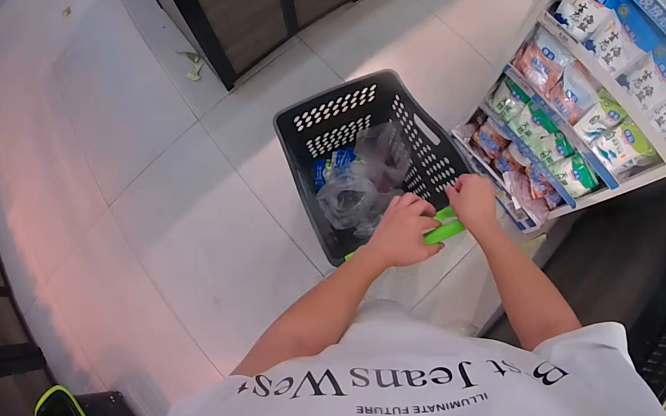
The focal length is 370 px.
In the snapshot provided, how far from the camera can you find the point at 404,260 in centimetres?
51.9

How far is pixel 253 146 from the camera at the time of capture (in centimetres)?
146.5

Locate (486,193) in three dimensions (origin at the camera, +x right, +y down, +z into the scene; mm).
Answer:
(229, -20, 515)

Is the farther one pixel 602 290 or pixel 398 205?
pixel 602 290

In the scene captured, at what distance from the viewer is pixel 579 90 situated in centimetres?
73.4

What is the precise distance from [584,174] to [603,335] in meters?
0.87

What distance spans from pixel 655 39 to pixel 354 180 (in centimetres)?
94.5

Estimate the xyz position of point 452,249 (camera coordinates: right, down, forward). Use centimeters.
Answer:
(46.1, 16.5, 136.4)

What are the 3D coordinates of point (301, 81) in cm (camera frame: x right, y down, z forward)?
(-14.8, -55.3, 153.7)

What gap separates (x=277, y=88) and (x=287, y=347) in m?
1.36

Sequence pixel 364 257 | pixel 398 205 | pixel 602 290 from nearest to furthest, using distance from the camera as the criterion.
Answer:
pixel 364 257, pixel 398 205, pixel 602 290

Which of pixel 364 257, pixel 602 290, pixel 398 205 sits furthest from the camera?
pixel 602 290

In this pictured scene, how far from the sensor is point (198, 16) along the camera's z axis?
3.543ft

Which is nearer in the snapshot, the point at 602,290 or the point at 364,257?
the point at 364,257

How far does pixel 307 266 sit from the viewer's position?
1.42m

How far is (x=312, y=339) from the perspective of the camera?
0.36m

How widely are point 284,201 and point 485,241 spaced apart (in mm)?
1060

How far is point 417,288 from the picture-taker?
136.7 cm

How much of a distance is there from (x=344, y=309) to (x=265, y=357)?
4.61 inches

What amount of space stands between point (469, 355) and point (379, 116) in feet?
3.43

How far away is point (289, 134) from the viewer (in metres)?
1.01

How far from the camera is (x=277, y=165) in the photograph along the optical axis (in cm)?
148.5
